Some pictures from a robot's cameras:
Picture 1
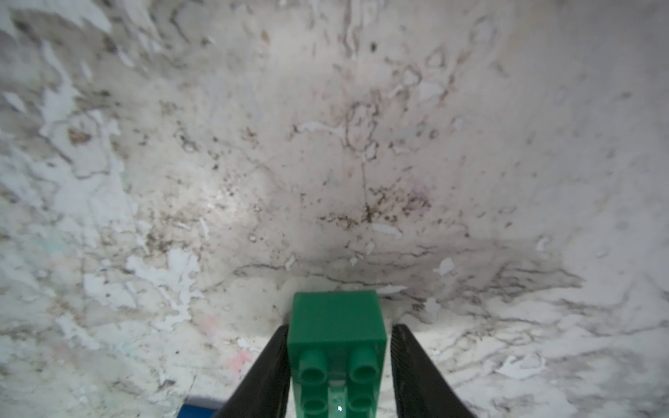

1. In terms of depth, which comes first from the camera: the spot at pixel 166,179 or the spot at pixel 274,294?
The spot at pixel 166,179.
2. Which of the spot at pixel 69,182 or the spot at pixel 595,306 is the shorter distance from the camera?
The spot at pixel 69,182.
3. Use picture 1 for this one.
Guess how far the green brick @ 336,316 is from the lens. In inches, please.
3.1 inches.
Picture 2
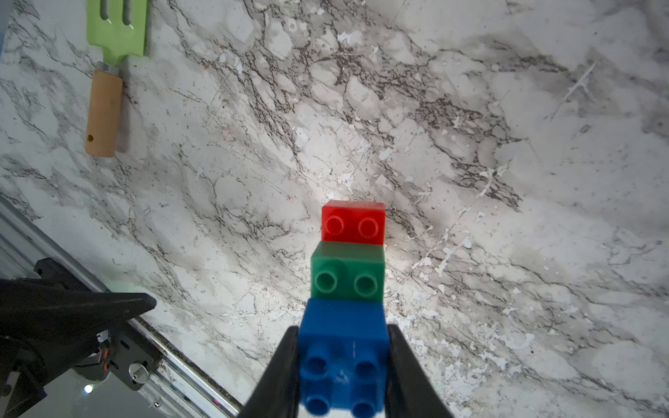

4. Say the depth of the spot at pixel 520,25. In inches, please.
7.2 inches.
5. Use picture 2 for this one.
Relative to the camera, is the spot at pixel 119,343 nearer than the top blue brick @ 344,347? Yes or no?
No.
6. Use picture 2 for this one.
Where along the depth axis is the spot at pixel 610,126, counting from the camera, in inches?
7.2 inches.
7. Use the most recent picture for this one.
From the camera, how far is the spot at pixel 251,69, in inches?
8.9 inches.
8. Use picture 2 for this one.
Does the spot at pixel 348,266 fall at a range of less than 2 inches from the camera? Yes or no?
No.
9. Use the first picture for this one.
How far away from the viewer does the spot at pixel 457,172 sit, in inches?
2.8 inches.
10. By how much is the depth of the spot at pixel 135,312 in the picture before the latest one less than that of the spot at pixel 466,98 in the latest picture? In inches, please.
4.3 inches.
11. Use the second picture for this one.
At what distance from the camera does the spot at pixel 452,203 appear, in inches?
8.4 inches.
